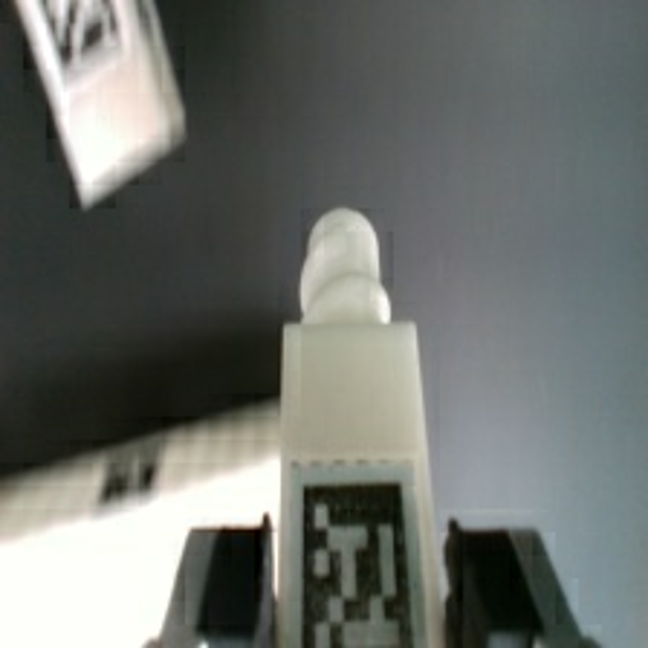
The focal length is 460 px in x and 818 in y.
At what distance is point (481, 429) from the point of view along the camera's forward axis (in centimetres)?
22.3

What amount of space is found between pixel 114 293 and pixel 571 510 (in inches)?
9.05

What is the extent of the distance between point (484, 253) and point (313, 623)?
0.154 meters

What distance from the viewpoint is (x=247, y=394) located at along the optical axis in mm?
203

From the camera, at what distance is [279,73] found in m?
0.178

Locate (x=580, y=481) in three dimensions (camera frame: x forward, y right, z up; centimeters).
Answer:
(23.8, 13.0, -4.8)

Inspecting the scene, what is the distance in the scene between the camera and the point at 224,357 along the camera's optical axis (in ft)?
0.651

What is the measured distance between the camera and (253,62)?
0.176 metres

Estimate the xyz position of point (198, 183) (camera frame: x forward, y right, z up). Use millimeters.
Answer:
(182, -52, 30)

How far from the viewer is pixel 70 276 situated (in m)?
0.183

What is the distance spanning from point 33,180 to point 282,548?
0.149 meters

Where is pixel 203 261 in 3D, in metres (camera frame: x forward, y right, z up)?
(0.189, -0.052, 0.013)

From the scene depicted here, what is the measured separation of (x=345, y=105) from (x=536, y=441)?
5.32 inches

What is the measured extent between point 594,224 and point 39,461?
253mm

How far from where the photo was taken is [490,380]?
0.717ft

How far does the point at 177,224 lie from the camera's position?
0.185 meters

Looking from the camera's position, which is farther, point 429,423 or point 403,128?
point 429,423

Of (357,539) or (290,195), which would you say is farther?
(290,195)

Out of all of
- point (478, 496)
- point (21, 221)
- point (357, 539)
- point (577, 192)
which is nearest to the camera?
point (357, 539)

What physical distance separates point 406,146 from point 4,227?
159 millimetres

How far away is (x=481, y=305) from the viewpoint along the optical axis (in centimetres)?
21.0

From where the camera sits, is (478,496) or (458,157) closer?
(458,157)

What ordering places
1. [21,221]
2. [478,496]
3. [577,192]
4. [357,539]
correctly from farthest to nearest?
[478,496] > [577,192] > [21,221] > [357,539]
